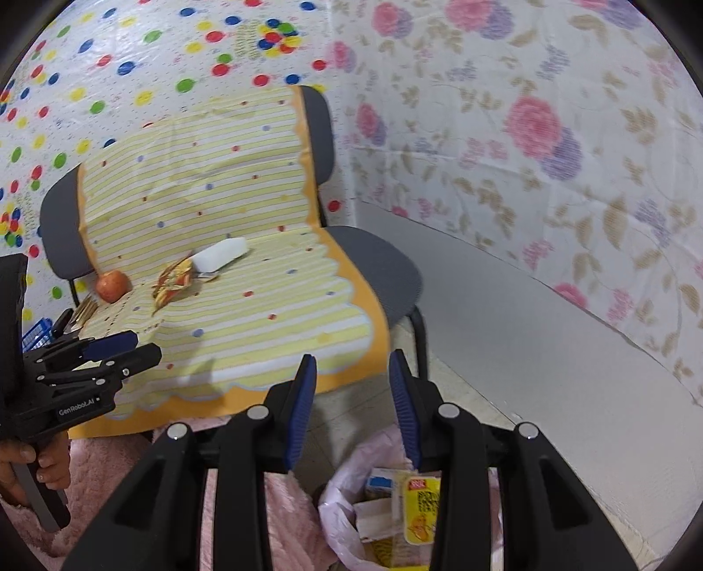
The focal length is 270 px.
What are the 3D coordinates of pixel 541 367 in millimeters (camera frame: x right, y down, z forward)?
(410, 152, 462)

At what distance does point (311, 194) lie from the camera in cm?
56.2

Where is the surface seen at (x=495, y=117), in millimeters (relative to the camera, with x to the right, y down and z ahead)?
(260, -321, 355)

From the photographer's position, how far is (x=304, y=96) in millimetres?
477

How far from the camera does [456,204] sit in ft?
1.766

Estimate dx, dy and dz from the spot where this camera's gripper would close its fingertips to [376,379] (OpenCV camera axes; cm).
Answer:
(7.6, 21.2, 65.7)

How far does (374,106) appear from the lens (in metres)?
0.609

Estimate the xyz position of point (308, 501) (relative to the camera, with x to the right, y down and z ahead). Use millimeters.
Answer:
(-61, 294, 304)

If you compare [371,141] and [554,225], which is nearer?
[554,225]

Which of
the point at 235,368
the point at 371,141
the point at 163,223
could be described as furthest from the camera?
the point at 371,141

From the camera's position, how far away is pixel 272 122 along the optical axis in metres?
0.476

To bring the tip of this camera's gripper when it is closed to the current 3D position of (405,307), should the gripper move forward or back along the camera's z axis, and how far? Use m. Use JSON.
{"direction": "forward", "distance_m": 0.200}

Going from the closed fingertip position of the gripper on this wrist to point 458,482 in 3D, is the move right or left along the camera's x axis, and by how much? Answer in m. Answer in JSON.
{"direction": "right", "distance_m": 0.024}

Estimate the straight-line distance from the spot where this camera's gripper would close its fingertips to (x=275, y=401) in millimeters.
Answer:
51

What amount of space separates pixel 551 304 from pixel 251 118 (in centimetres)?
71.4

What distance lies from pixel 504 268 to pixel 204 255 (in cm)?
57.4

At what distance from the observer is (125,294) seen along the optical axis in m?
0.453

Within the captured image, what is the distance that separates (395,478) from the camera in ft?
1.112

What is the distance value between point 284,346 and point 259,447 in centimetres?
22.0

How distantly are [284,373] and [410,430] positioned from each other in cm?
21.9

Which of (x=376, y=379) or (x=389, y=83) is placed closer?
(x=389, y=83)

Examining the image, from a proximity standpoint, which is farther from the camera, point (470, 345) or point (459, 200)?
point (470, 345)

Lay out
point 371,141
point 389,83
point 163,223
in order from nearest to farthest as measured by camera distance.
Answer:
point 163,223 < point 389,83 < point 371,141

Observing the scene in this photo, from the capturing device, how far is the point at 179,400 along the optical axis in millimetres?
237

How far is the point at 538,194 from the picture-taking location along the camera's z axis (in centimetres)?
35.6

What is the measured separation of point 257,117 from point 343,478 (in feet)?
2.237

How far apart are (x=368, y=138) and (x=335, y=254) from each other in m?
0.483
